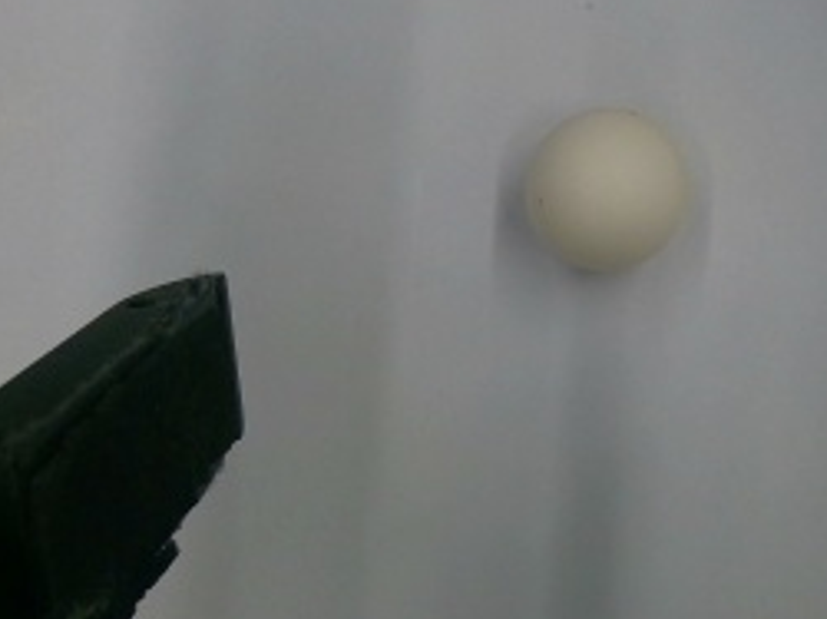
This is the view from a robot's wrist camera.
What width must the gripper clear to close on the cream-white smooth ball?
38 mm
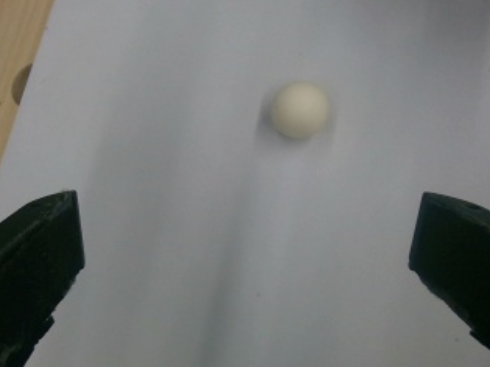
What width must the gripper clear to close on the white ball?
38 mm
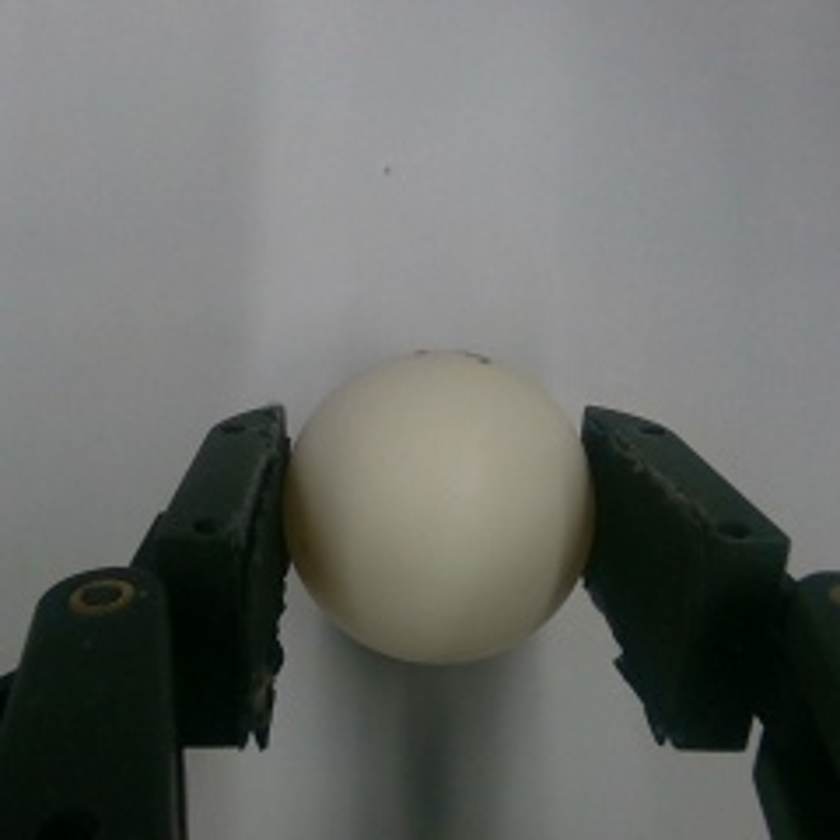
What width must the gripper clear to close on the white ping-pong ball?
33 mm
